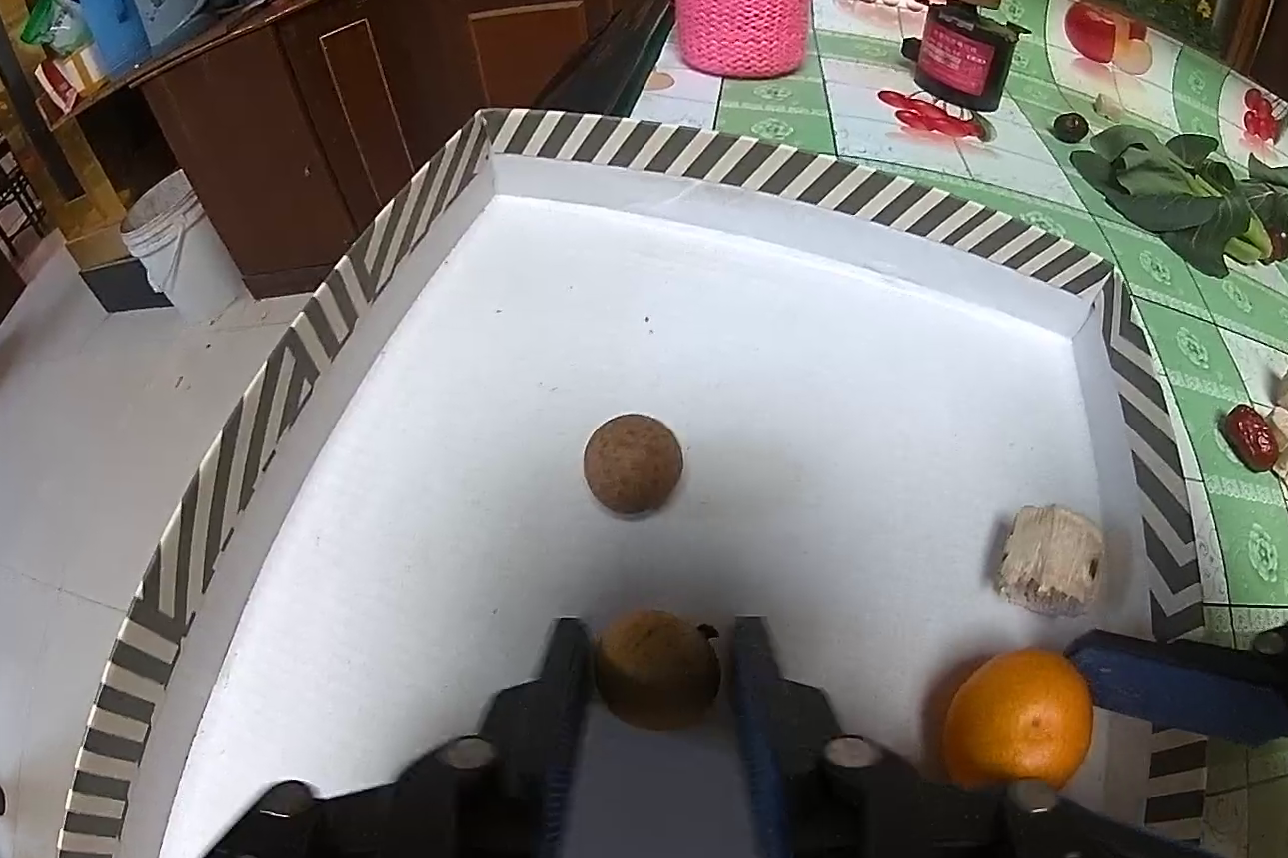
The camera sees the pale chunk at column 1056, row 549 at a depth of 11.8 cm.
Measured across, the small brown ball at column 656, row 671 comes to 2.3 cm.
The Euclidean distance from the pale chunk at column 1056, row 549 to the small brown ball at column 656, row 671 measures 9.3 cm.
